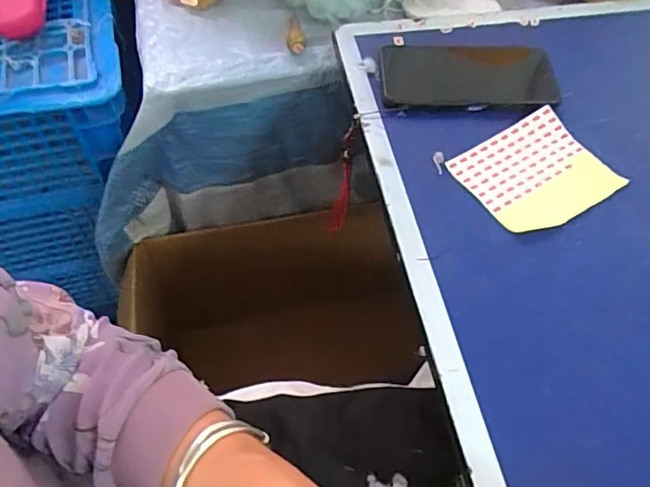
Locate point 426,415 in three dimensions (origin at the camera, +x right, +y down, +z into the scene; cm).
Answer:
(8.0, 13.7, 42.7)

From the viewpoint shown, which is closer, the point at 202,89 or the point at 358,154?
the point at 202,89

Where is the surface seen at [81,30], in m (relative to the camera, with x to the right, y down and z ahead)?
(-0.257, -0.225, 0.569)

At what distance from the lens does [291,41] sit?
562 millimetres

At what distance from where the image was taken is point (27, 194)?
617 millimetres

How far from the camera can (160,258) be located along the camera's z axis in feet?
2.51

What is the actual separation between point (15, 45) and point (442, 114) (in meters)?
0.44

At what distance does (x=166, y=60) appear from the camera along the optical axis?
0.56 meters

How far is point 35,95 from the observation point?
0.53 metres

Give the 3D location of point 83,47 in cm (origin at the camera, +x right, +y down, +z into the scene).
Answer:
(-25.2, -20.5, 56.1)

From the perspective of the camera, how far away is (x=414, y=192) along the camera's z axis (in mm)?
449

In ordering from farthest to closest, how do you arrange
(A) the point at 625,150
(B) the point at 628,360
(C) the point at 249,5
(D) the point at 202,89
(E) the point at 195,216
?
(E) the point at 195,216 → (C) the point at 249,5 → (D) the point at 202,89 → (A) the point at 625,150 → (B) the point at 628,360

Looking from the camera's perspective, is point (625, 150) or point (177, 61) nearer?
point (625, 150)

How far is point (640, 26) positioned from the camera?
57.5 centimetres

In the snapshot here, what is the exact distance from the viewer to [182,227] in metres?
0.72

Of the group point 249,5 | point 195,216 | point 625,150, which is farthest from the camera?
point 195,216

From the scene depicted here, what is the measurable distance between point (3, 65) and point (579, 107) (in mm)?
572

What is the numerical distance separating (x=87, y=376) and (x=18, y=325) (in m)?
0.06

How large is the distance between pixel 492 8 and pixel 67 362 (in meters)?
0.54

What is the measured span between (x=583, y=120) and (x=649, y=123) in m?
0.07

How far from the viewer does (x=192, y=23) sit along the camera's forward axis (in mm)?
580

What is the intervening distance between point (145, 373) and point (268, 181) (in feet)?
1.23

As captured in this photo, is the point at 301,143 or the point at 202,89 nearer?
the point at 202,89
